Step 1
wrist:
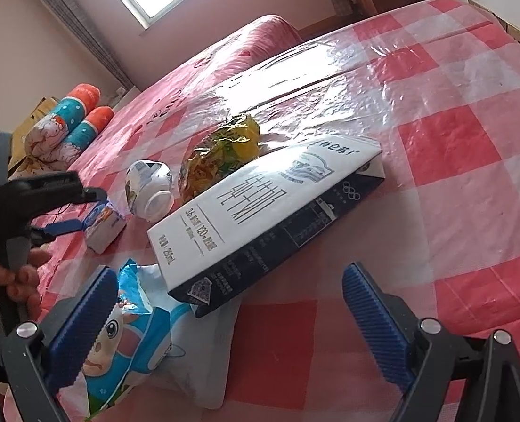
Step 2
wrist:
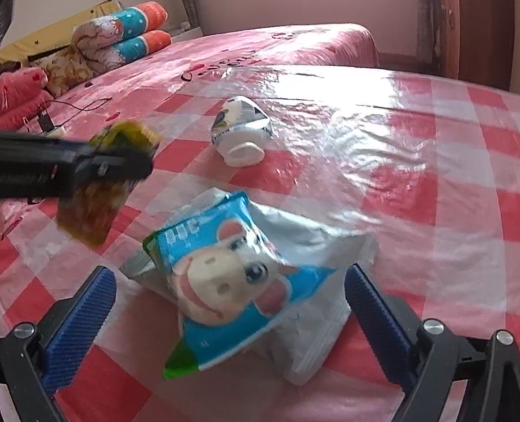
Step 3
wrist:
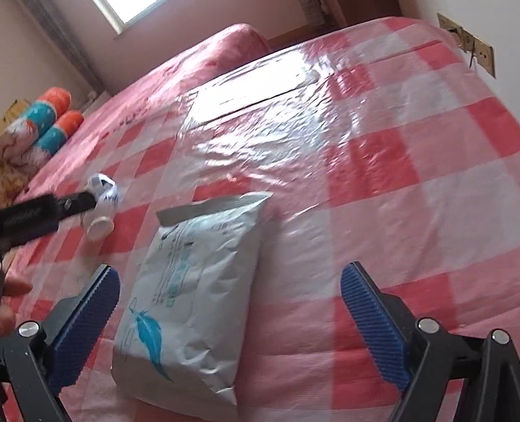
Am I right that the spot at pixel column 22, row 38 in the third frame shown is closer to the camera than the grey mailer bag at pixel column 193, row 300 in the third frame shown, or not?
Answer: No.
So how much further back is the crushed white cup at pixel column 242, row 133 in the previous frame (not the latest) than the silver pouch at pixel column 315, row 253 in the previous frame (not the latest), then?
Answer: 4.0 inches.
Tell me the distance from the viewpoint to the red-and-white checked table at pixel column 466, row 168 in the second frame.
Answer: 8.0 inches.
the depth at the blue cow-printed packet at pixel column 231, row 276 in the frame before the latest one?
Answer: 4.4 inches.
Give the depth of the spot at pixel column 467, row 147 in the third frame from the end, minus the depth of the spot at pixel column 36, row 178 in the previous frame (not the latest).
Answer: 1.8 inches.
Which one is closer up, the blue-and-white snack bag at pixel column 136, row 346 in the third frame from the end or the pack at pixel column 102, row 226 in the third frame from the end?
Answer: The blue-and-white snack bag.
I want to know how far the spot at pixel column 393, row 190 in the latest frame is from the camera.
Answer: 6.1 inches.
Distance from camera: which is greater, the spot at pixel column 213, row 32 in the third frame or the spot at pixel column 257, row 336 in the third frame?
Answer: The spot at pixel column 213, row 32 in the third frame.
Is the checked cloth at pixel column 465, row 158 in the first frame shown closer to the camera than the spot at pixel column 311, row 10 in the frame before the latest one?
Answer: Yes.
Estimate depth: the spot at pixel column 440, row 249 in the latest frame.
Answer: 4.8 inches.
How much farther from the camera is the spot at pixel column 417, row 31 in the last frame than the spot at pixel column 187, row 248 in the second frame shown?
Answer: 4.2 inches.
